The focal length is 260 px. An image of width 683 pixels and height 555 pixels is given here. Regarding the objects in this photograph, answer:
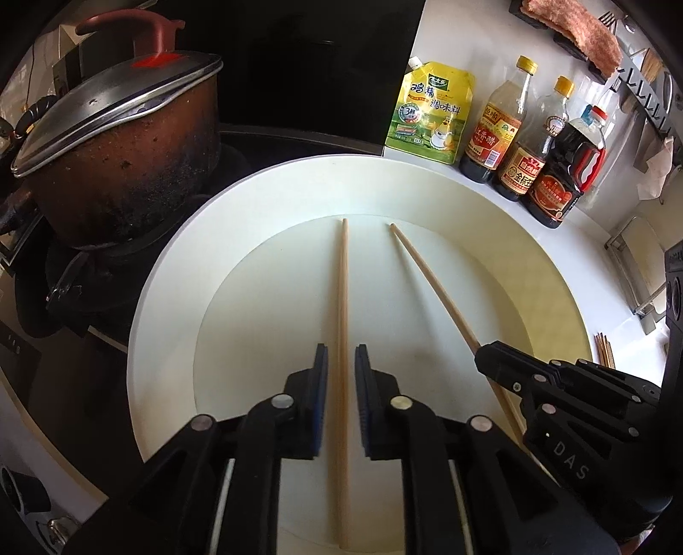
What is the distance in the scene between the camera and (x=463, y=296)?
0.661 feet

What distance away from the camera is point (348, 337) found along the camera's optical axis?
16.7 cm

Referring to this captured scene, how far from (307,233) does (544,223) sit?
17.13 inches

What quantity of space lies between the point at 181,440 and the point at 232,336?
10.1 cm

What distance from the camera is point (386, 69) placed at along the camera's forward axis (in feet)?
0.849

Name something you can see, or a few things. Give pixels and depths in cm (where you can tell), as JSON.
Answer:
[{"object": "hook rail", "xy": [644, 98]}, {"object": "white plate", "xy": [170, 273], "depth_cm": 11.7}, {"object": "scorched lidded pot", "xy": [124, 170]}]

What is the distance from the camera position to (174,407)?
10.1 centimetres

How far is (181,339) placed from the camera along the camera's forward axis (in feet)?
0.423

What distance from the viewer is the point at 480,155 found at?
0.341 m

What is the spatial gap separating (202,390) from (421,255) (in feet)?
0.644

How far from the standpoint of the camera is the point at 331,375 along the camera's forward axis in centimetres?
15.0

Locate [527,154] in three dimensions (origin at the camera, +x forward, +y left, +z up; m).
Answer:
(0.303, -0.304, 0.215)

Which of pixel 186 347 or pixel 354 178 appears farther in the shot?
pixel 354 178

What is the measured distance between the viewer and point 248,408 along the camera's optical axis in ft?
0.429

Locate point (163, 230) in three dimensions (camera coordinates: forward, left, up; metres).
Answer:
(0.166, 0.138, 0.044)

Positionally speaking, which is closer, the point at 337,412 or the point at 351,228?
the point at 337,412

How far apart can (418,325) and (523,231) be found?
0.127m

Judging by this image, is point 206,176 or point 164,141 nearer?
point 164,141
